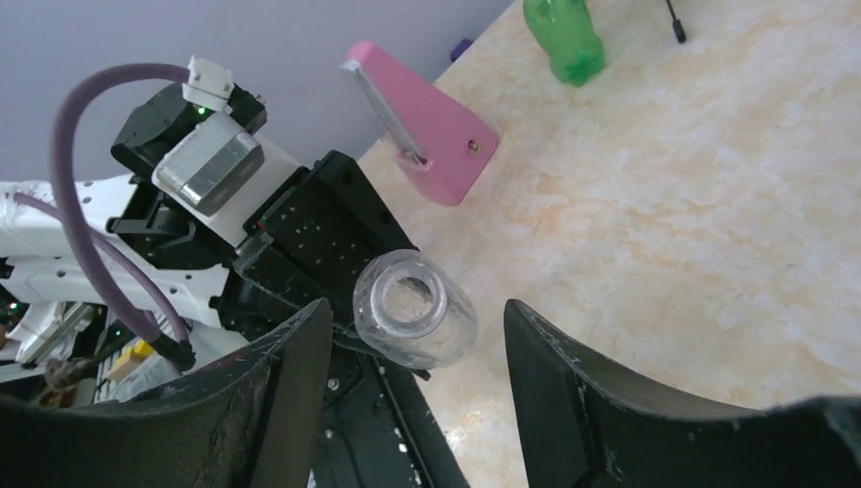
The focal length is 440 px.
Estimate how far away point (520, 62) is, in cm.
60.4
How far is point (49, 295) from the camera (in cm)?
42.5
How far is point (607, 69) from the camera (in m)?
0.506
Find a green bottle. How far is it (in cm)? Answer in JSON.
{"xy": [575, 31], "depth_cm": 46.1}
